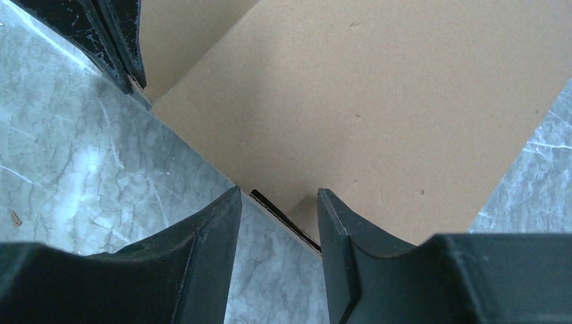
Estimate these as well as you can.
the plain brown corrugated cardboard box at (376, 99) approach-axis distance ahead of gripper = 47 mm
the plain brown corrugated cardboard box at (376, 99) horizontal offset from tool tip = Right by 52 mm
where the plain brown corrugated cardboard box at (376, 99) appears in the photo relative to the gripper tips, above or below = Above
